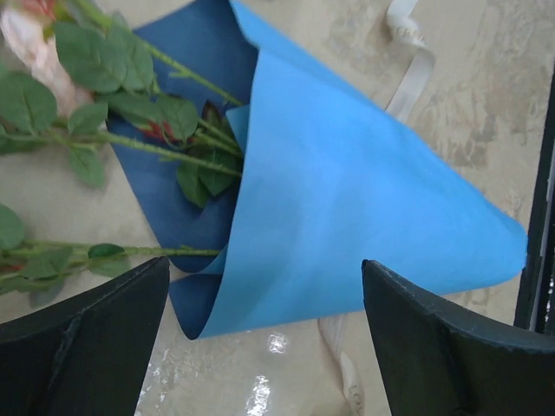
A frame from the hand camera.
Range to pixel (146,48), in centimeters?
I'd say 26.4 centimeters.
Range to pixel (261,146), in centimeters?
I'd say 19.9 centimeters.
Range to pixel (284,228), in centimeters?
I'd say 21.0 centimeters.
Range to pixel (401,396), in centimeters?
I'd say 10.1 centimeters.
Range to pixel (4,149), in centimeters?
I'd say 23.2 centimeters.
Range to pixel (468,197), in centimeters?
I'd say 28.4 centimeters.
